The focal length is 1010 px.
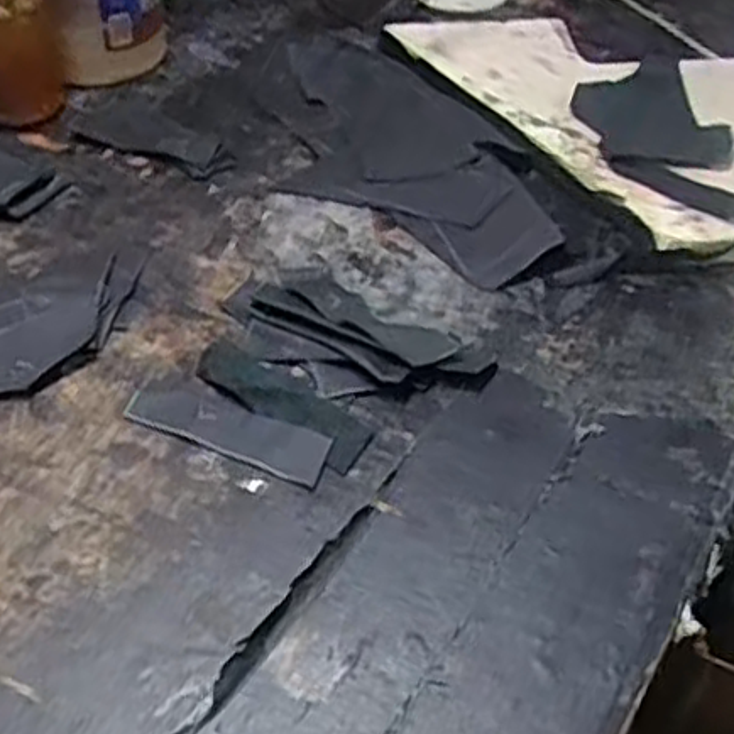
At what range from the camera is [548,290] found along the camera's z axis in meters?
0.604

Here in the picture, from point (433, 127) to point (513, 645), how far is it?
38.3 centimetres

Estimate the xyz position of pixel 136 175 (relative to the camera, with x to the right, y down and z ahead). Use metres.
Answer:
(-0.155, -0.130, 0.693)

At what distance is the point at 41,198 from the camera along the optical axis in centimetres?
66.4

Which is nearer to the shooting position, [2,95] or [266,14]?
[2,95]

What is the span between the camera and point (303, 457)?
500 millimetres

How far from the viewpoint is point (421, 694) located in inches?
16.20

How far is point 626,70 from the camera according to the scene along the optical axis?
29.49 inches

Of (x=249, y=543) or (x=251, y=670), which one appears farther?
(x=249, y=543)

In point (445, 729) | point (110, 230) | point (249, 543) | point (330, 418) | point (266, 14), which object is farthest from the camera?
point (266, 14)

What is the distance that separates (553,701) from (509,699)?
0.018m

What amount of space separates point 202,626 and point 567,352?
0.251 metres

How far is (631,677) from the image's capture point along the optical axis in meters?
0.414

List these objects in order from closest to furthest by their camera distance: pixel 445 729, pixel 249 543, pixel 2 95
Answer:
1. pixel 445 729
2. pixel 249 543
3. pixel 2 95

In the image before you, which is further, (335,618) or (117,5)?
(117,5)

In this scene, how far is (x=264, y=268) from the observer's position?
0.615 metres

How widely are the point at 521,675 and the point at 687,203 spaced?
1.122 feet

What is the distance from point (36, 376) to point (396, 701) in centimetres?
26.2

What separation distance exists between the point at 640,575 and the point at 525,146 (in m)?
0.338

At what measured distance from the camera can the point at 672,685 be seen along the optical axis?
526 millimetres

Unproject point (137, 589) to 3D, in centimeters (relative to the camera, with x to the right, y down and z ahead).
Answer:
(-10.1, 9.8, 45.3)

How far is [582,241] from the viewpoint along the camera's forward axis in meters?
0.633

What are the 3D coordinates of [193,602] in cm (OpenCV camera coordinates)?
(-7.5, 10.3, 44.7)
